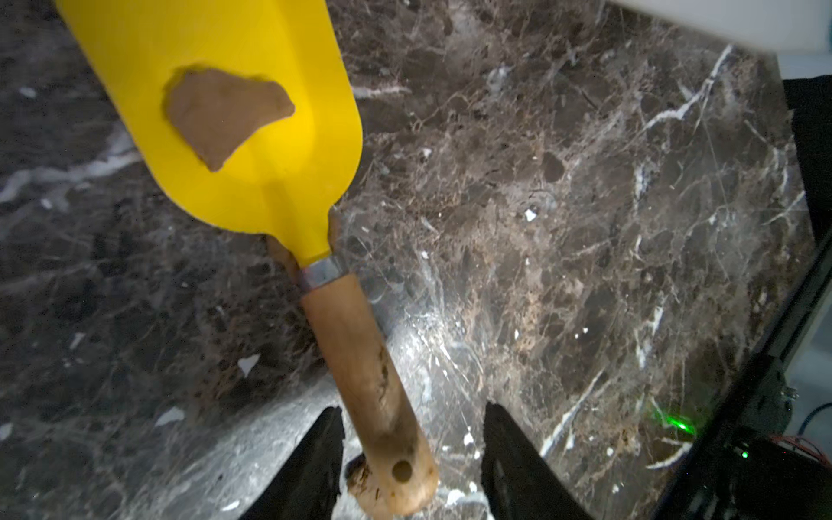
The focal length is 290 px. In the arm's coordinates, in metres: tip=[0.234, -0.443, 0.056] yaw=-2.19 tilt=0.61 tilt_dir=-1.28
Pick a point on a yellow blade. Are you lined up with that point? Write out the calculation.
Yellow blade: pixel (299, 156)
Where the gripper would land if lowered vertically: (401, 406)
Gap right in the image ~ -0.032 m
Gap up in the image ~ 0.086 m
Image right, in the arm's axes = (cos(yaw), sin(yaw)) = (cos(-2.19), sin(-2.19)) = (-0.580, -0.814)
Image up, in the arm's axes = (-sin(yaw), cos(yaw)) = (0.814, -0.580)
Move = gap right * image right + gap up * image up = -0.032 * (-0.580, -0.814) + 0.086 * (0.814, -0.580) = (0.089, -0.024) m
Goal = tip + move = (0.234, -0.443) + (0.089, -0.024) = (0.323, -0.467) m
Length of the move = sqrt(0.089**2 + (-0.024)**2) = 0.092 m
Lined up (within 0.02 m)? 0.092 >= 0.02, so no
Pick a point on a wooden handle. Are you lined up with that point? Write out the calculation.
Wooden handle: pixel (359, 360)
Where the gripper would land if lowered vertically: (401, 406)
Gap right in the image ~ -0.013 m
Gap up in the image ~ 0.017 m
Image right, in the arm's axes = (cos(yaw), sin(yaw)) = (cos(-2.19), sin(-2.19)) = (-0.580, -0.814)
Image up, in the arm's axes = (-sin(yaw), cos(yaw)) = (0.814, -0.580)
Move = gap right * image right + gap up * image up = -0.013 * (-0.580, -0.814) + 0.017 * (0.814, -0.580) = (0.021, 0.001) m
Goal = tip + move = (0.234, -0.443) + (0.021, 0.001) = (0.255, -0.442) m
Length of the move = sqrt(0.021**2 + 0.001**2) = 0.021 m
Lined up (within 0.02 m)? 0.021 >= 0.02, so no
